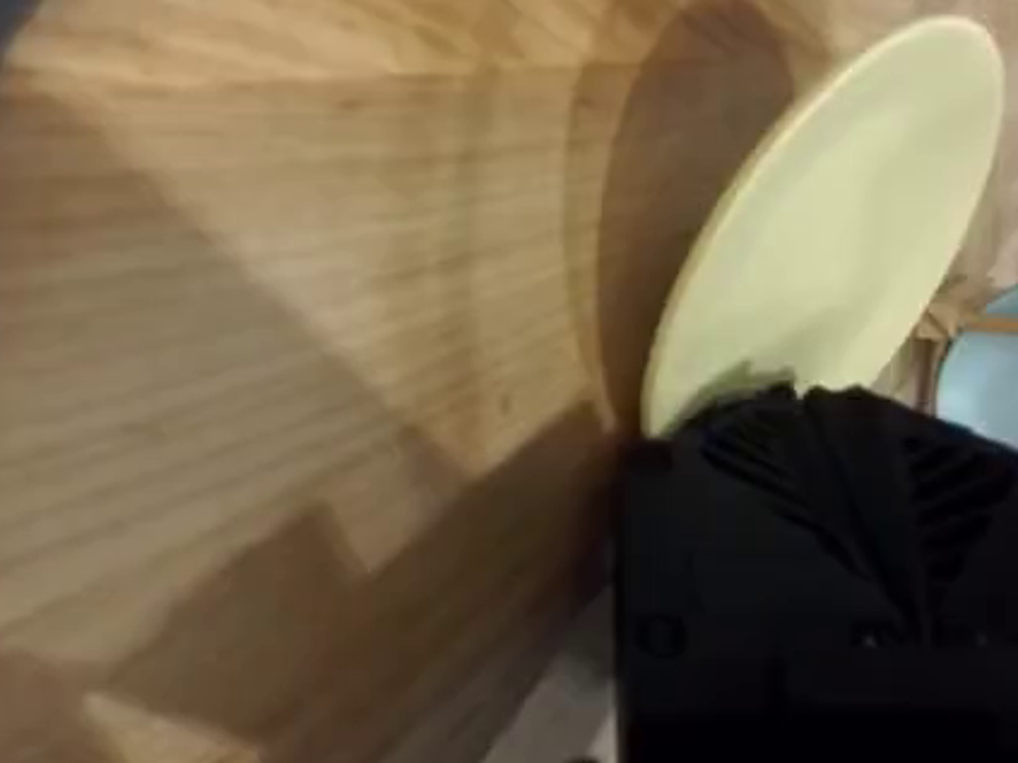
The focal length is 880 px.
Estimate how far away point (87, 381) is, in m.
0.08
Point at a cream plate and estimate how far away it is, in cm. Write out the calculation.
Position in the image: (833, 232)
Edges: (737, 390), (969, 19)
Apparent size = sqrt((969 - 737)^2 + (390 - 19)^2) = 438 px
Physical size ≈ 8.5 cm
Distance from the camera = focal length * physical size / apparent size = 880 * 8.5 / 438 = 17.1 cm
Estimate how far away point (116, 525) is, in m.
0.09
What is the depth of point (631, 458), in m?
0.16
